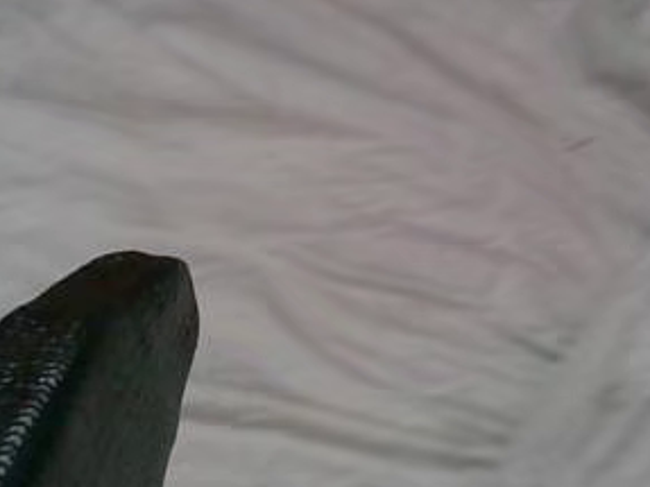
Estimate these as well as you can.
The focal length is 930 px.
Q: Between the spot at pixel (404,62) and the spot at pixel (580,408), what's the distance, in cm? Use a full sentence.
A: The 3D distance between the spot at pixel (404,62) and the spot at pixel (580,408) comes to 44.0 cm.
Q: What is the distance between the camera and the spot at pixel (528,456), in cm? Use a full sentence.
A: Along the camera's viewing axis, the spot at pixel (528,456) is 45.0 cm out.
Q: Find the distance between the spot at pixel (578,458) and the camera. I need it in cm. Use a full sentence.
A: The camera sees the spot at pixel (578,458) at a depth of 42.8 cm.
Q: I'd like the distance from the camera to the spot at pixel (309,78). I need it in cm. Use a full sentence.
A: From the lens, the spot at pixel (309,78) is about 79.2 cm away.
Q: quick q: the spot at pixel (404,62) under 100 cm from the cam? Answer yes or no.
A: Yes.
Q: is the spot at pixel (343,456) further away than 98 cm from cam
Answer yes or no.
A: No.
